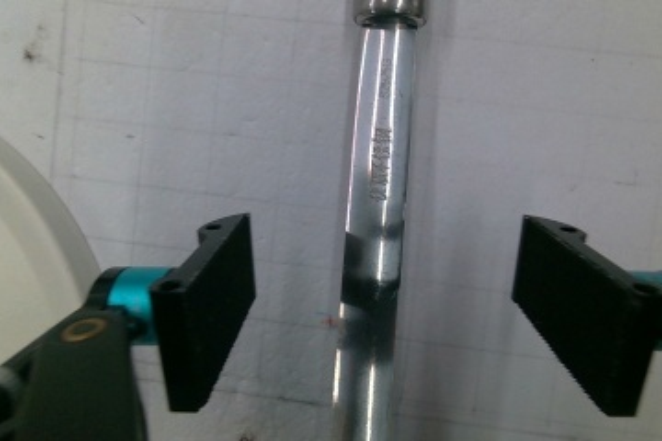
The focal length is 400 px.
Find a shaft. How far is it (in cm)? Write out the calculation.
Position in the image: (374, 228)
Opposite edges: (346, 218), (403, 221)
Apparent size = sqrt((403 - 346)^2 + (221 - 218)^2) = 57 px
Actual size: about 1.7 cm
Depth = focal length * actual size / apparent size = 400 * 1.7 / 57 = 11.9 cm
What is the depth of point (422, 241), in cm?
13.0
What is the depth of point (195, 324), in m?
0.067
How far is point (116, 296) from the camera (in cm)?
7.2
